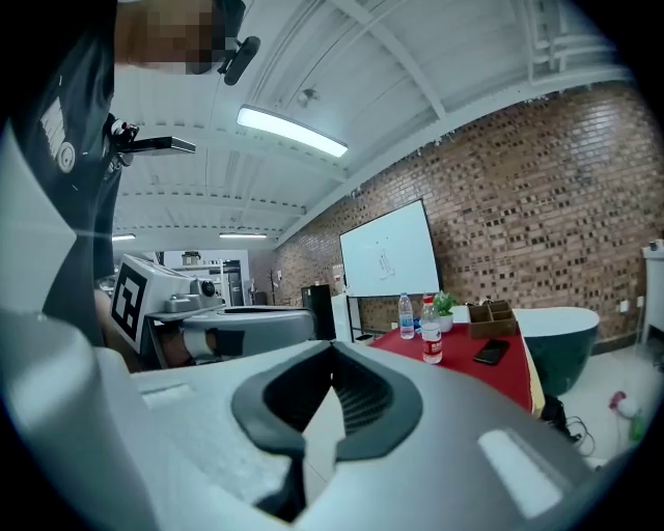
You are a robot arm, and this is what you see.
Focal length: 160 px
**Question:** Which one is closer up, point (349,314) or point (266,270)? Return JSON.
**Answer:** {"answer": "point (349,314)"}

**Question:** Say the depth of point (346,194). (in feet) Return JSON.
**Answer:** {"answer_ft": 8.3}

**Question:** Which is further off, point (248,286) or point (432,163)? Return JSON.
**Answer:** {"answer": "point (248,286)"}

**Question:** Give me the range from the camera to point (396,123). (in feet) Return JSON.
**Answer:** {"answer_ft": 5.2}

